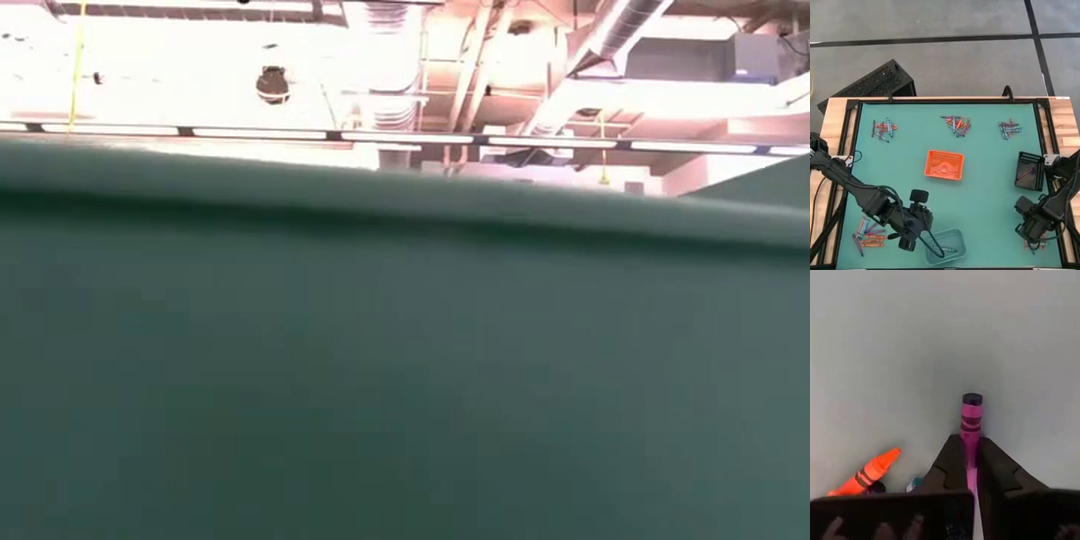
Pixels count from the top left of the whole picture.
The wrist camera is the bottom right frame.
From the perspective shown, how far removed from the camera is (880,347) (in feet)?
0.313

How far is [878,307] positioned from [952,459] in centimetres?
6.2

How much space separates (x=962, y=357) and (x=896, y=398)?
0.107 feet

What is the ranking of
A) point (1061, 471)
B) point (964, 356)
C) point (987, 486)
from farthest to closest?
point (1061, 471)
point (964, 356)
point (987, 486)

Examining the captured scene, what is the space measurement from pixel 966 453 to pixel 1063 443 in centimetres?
5.3

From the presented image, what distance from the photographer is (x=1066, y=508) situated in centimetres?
3.7

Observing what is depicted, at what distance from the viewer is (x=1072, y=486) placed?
125 millimetres

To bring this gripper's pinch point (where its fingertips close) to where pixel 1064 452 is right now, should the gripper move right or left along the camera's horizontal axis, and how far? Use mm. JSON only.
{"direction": "right", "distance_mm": 47}

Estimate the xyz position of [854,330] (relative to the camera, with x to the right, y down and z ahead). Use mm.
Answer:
(-34, -28, 93)

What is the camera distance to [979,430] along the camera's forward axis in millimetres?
105

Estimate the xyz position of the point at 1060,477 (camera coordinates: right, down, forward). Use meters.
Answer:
(0.059, 0.037, 0.122)

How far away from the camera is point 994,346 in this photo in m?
0.099

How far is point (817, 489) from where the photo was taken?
11.2cm

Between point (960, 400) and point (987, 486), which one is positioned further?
point (960, 400)

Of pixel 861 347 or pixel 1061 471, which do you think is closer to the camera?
pixel 861 347

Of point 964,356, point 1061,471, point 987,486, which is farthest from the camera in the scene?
point 1061,471

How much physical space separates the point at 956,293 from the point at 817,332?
55 millimetres

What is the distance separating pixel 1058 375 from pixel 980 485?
0.059m

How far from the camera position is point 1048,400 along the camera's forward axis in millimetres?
109

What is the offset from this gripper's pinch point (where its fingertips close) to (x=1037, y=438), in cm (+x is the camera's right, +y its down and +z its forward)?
(3.2, -0.3, 0.5)

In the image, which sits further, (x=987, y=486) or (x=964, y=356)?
(x=964, y=356)

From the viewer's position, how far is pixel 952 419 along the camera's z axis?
10.7 cm

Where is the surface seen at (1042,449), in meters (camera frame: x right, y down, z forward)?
(0.047, 0.022, 0.116)

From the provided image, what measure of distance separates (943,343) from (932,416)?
32mm

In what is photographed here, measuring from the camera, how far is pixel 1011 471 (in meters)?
0.071

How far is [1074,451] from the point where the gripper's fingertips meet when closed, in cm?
5.3
